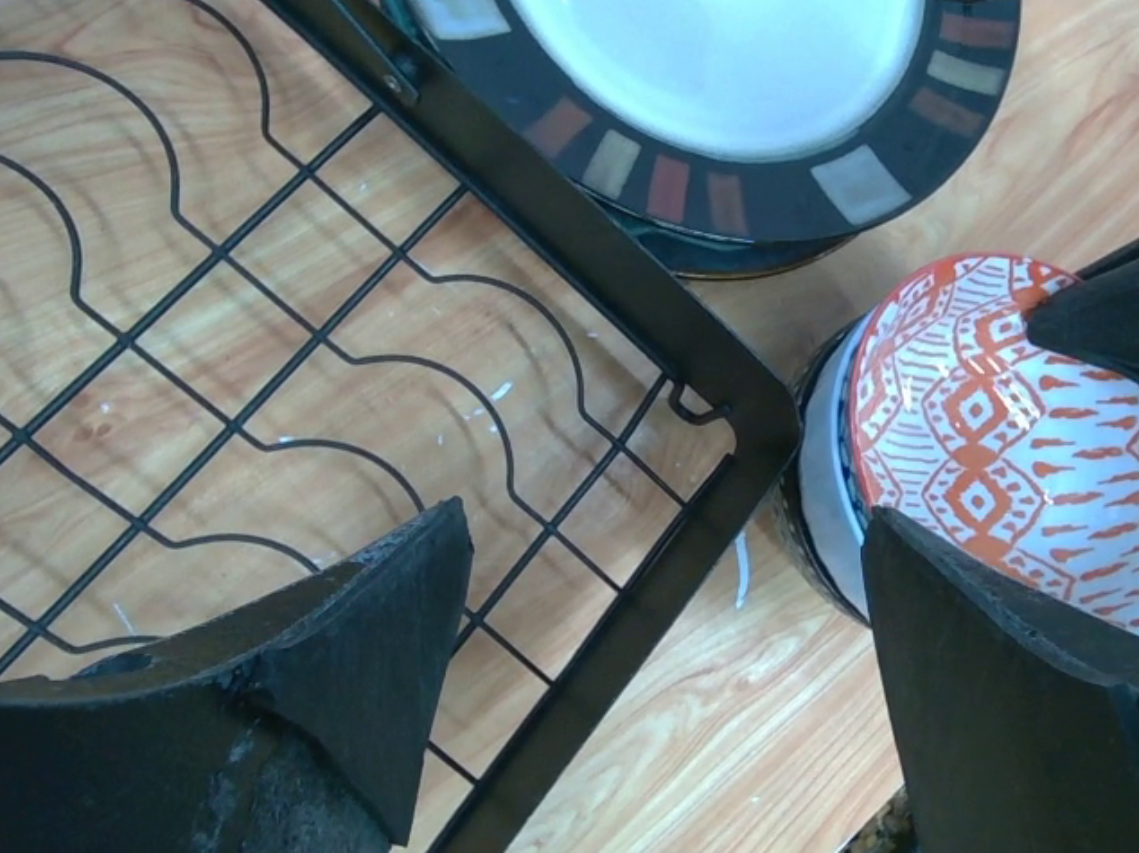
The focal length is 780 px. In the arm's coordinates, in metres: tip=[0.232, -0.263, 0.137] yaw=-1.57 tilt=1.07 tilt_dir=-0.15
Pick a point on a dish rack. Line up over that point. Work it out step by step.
Dish rack: at (333, 327)
Going straight down, the gripper lands at: (565, 535)
Gap right in the picture ≈ -0.077 m
Gap up in the picture ≈ 0.061 m
Picture right, in the arm's axes = (cos(yaw), sin(yaw)) = (cos(-1.57), sin(-1.57)) = (0.001, -1.000)
Picture up, in the arm's axes = (-sin(yaw), cos(yaw)) = (1.000, 0.001)
Move = gap right * picture right + gap up * picture up = -0.077 * (0.001, -1.000) + 0.061 * (1.000, 0.001) = (0.061, 0.077) m
Goal = tip + move = (0.232, -0.263) + (0.061, 0.077) = (0.293, -0.186) m
Length of the move = sqrt(0.061^2 + 0.077^2) = 0.098 m
Lined up already (within 0.02 m)? 0.098 >= 0.02, so no
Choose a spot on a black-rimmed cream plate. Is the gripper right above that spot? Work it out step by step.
Black-rimmed cream plate: at (762, 115)
Going straight down, the gripper lands at: (565, 535)
Gap right in the picture ≈ 0.054 m
Gap up in the picture ≈ 0.141 m
Picture right, in the arm's axes = (cos(yaw), sin(yaw)) = (cos(-1.57), sin(-1.57)) = (0.001, -1.000)
Picture up, in the arm's axes = (-sin(yaw), cos(yaw)) = (1.000, 0.001)
Move = gap right * picture right + gap up * picture up = 0.054 * (0.001, -1.000) + 0.141 * (1.000, 0.001) = (0.141, -0.054) m
Goal = tip + move = (0.232, -0.263) + (0.141, -0.054) = (0.373, -0.317) m
Length of the move = sqrt(0.141^2 + (-0.054)^2) = 0.151 m
Lined up (within 0.02 m)? 0.151 >= 0.02, so no
